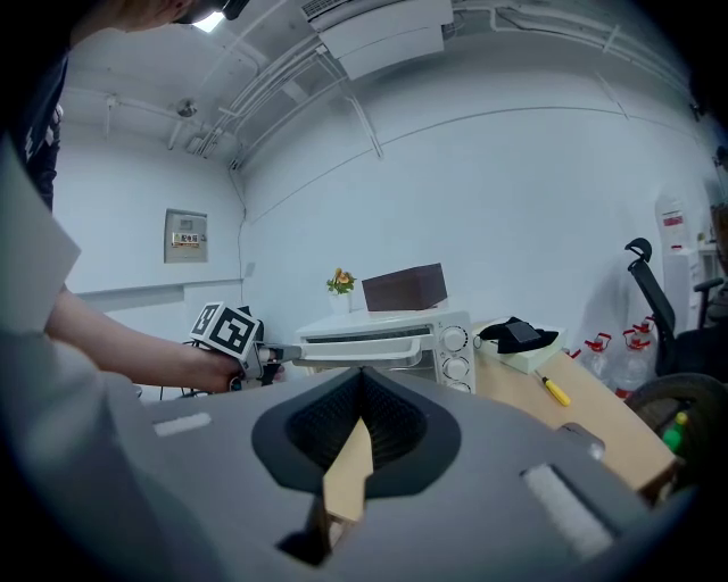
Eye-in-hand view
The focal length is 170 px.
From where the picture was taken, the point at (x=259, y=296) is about 5.7 feet away.
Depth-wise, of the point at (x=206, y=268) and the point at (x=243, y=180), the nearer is the point at (x=206, y=268).
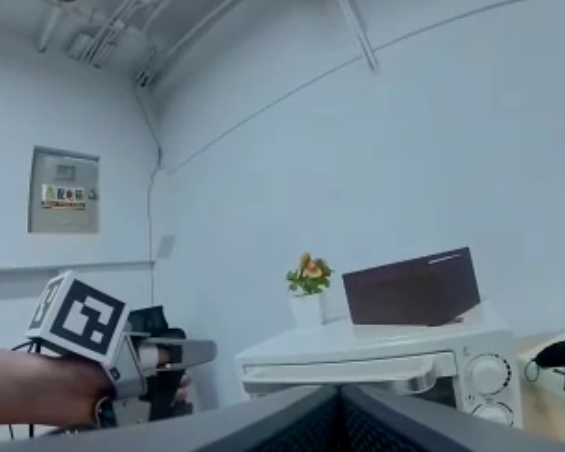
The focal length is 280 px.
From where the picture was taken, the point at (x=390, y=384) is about 0.9 feet away.
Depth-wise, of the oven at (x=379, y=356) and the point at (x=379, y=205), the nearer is the oven at (x=379, y=356).
